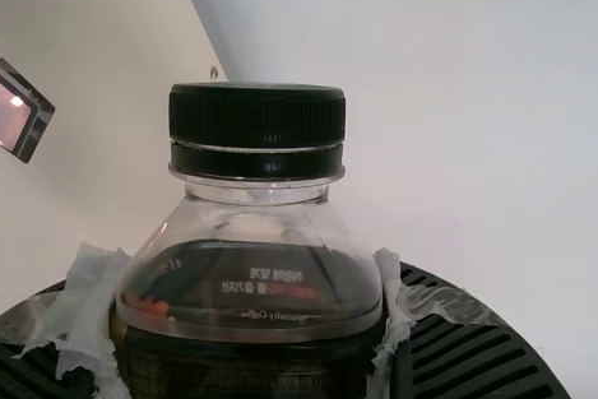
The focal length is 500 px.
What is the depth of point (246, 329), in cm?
8.9
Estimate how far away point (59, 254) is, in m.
0.461
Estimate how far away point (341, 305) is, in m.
0.094
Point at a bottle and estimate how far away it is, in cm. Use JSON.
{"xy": [247, 312], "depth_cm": 9.1}
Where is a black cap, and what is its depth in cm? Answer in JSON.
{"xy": [213, 115], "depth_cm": 9.3}
